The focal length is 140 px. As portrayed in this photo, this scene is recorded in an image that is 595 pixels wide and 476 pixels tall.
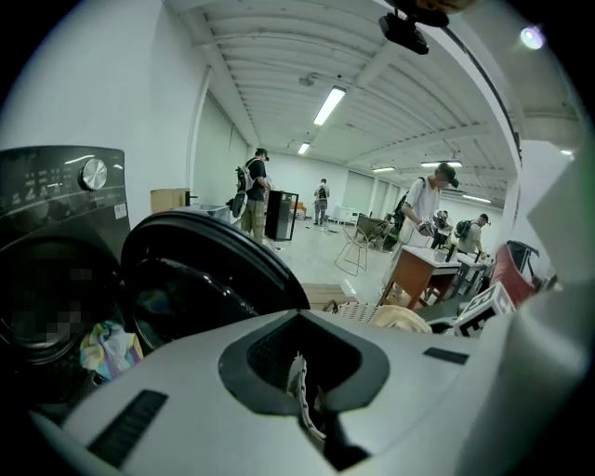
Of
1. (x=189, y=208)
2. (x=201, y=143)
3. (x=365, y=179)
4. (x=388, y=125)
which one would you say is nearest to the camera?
(x=189, y=208)

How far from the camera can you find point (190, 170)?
1.324 metres

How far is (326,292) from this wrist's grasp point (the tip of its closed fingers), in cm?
140.8

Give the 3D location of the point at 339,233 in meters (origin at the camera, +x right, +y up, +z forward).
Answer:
(1.444, 0.221, 4.293)

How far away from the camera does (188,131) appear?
1.105 metres

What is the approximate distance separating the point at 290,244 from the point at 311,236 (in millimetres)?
923

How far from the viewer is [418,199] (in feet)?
3.566

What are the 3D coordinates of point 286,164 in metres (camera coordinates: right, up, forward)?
(-0.273, 2.920, 4.925)

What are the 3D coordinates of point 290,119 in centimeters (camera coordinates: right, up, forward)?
(-8.1, 286.6, 269.3)

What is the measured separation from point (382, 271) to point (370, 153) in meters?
3.653

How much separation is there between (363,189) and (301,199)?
249.9cm

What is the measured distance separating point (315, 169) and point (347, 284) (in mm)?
4600

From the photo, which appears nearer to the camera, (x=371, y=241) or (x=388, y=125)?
(x=388, y=125)

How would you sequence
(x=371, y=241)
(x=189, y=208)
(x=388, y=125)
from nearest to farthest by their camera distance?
(x=189, y=208) → (x=388, y=125) → (x=371, y=241)

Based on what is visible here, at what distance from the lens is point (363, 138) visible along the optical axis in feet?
9.482

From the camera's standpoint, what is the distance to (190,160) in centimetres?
127.9

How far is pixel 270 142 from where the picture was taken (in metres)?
4.490

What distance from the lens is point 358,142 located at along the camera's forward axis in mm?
3221

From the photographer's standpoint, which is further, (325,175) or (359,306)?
(325,175)

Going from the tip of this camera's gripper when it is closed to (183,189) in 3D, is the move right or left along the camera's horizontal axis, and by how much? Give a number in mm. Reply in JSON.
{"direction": "left", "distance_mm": 1233}

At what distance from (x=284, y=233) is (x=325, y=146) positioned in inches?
135.38

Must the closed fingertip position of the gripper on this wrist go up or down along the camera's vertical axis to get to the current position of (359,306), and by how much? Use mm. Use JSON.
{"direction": "down", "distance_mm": 172}

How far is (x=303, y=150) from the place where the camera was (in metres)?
3.972

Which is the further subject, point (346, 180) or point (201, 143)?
point (346, 180)

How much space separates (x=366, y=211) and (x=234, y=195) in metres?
4.800

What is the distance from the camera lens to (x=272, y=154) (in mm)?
4844

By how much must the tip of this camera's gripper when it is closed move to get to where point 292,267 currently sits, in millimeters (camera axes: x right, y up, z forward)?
(-31, -323, 1855)
